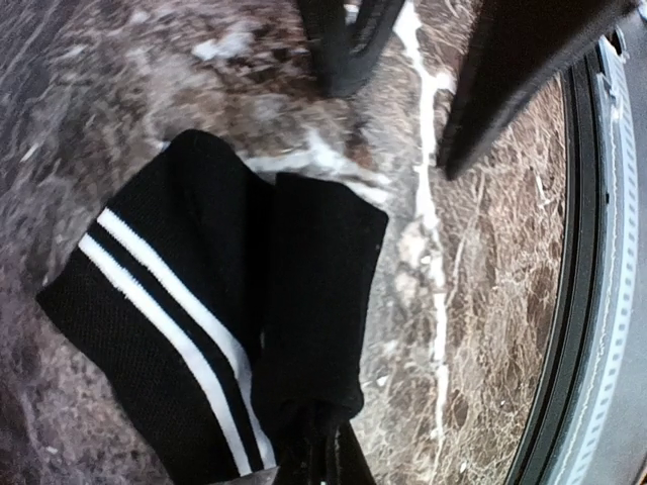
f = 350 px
What's the distance to point (295, 191) from the camera position?
Answer:
3.3 in
Of point (449, 105) and point (216, 20), which is a longer way from the camera?
Answer:
Point (449, 105)
Point (124, 65) is how far from the camera?
Answer:
3.1 in
Depth of point (29, 227) from the viewer?
Answer:
2.8 in
What's the range from the camera to point (592, 195)?
Answer:
6.3 in
Distance from point (66, 442) to point (449, 105)?
Answer:
6.7 in
How far away from the viewer does point (66, 442) sit?
Answer:
2.8 in
